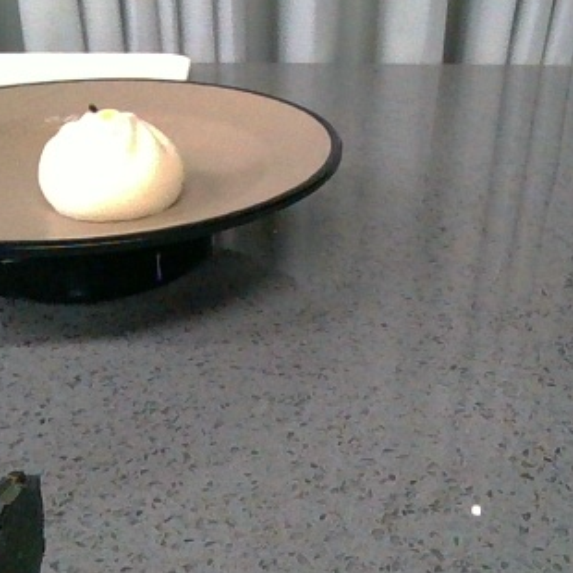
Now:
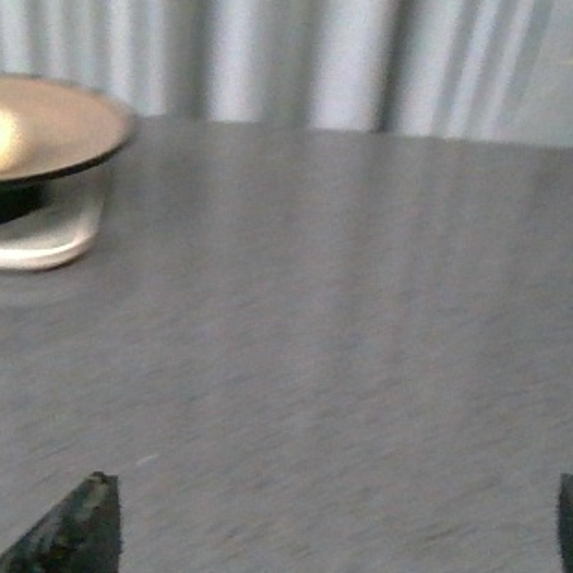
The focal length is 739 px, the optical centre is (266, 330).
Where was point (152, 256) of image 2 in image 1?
hidden
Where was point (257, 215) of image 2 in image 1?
hidden
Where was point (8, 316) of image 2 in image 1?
hidden
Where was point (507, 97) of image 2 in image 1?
out of view
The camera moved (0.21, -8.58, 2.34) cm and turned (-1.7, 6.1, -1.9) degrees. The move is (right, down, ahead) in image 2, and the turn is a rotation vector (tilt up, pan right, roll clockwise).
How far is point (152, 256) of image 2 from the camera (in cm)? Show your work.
Same point in image 1: hidden, so can't triangulate
Depth by eye: about 45.1 cm
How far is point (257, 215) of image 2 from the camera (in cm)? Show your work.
Same point in image 1: hidden, so can't triangulate
Depth by eye: about 52.1 cm
